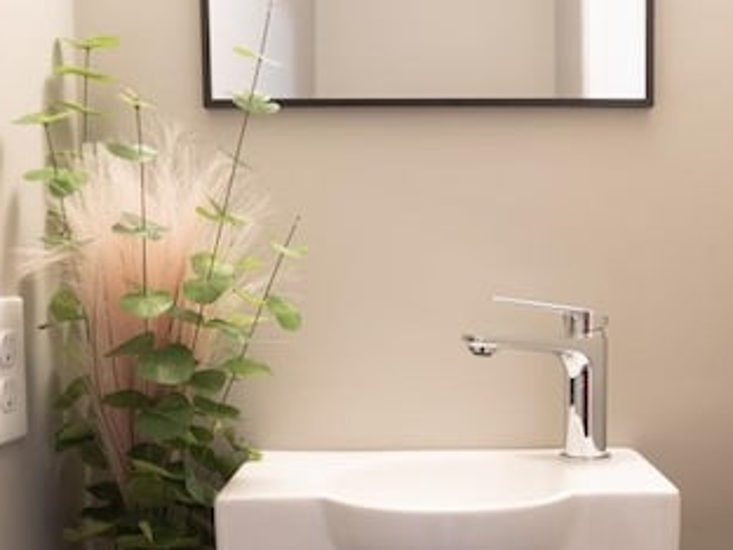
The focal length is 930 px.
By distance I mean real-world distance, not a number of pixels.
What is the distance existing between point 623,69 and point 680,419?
508mm

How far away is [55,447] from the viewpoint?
1.22m

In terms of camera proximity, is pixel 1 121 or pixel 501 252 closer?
pixel 1 121

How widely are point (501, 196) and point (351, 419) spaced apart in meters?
0.39

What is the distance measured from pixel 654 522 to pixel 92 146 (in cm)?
87

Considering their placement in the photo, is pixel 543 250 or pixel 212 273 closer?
pixel 212 273

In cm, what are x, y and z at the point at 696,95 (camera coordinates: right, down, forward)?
(47, -26, 131)

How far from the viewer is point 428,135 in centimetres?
134

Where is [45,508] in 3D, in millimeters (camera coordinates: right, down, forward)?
(-412, 304, 1238)

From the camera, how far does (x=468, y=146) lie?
1.33 metres

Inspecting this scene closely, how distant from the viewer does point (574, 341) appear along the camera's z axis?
1.23 metres

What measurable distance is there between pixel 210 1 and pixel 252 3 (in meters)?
0.06

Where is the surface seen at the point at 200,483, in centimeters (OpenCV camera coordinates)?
(-20, 26, 117)

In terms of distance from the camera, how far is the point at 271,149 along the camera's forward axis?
1.35 metres

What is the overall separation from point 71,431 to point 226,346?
0.22 metres

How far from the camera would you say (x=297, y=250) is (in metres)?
1.23

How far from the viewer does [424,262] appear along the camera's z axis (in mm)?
1337

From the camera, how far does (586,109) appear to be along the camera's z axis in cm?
132

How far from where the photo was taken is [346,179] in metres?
1.34

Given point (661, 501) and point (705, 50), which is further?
point (705, 50)

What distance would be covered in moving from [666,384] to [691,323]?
0.10m
